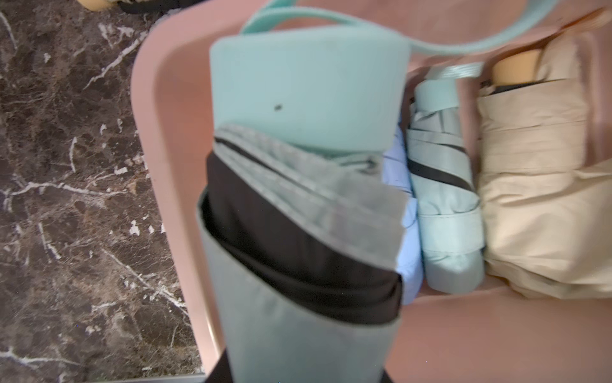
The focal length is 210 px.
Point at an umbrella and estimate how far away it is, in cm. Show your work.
Position in the image: (438, 160)
Edges: (411, 178), (472, 178)
Size in the image = 472 - 411 = 61 px
Real size ≈ 4.5 cm
Distance from the camera = focal length × real size / size in the image = 210 × 4.5 / 61 = 15.5 cm
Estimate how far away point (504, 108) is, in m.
0.156
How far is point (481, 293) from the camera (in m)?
0.183
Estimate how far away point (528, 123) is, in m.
0.147
